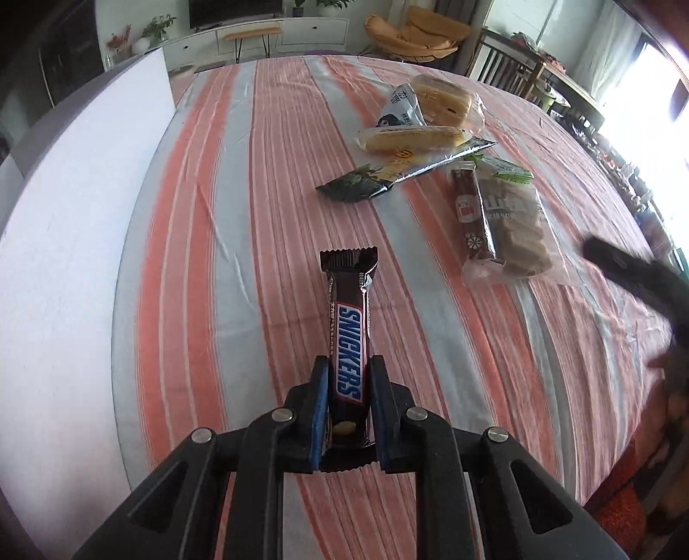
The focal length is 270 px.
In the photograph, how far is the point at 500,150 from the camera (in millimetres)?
261

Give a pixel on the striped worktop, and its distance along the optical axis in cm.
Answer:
[258,215], 16.4 cm

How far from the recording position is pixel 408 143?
19.9 cm

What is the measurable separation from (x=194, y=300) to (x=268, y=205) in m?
0.080

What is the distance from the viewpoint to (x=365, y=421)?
9.5 cm

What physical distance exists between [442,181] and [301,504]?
250mm

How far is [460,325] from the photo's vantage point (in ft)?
0.493

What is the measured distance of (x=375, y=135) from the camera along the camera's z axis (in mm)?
198

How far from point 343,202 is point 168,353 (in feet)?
0.482

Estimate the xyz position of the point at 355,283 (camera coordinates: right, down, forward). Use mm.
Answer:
(4, -6, 132)

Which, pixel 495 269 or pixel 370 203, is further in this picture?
pixel 370 203

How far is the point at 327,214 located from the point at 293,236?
2.9 cm

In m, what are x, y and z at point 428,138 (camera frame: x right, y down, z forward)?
(0.071, -0.138, 0.196)

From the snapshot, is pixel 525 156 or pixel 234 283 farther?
pixel 525 156

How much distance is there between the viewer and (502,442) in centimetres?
6.0

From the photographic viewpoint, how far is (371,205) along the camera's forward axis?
0.589 ft

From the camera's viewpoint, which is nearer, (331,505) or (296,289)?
(331,505)

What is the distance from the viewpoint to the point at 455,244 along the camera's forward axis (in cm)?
17.7
